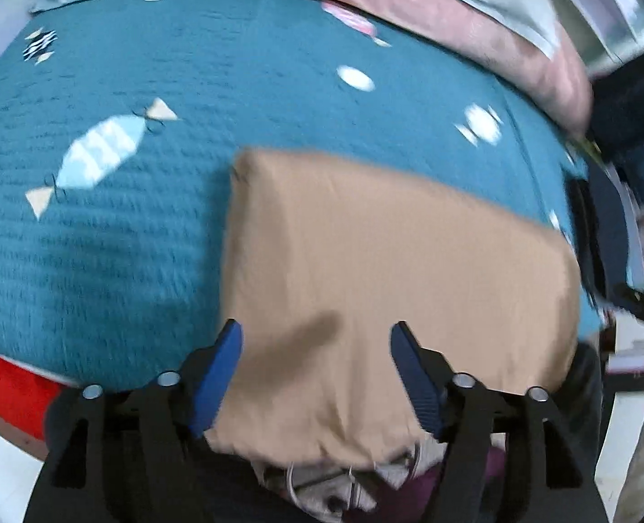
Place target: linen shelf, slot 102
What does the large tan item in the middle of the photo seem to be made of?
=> Soft fabric
Is point (x=412, y=123) nearer the camera than the tan garment near (x=384, y=288) is?
=> No
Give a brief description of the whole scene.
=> A black gripper with blue finger pads is open in front of a plain tan cloth item lying on a teal bed cover. The cover is decorated with candy-like shapes, and there is a pink pillow or cushion near the top right.
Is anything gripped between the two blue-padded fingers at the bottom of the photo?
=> No, the fingers are open, with nothing gripped between them.
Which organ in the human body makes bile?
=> The liver makes bile.
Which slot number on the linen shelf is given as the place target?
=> The place target is slot 102.
How far apart, point to point, are the tan garment near (x=384, y=288) and the teal bedspread near (x=112, y=234)?
=> Around 8.7 in
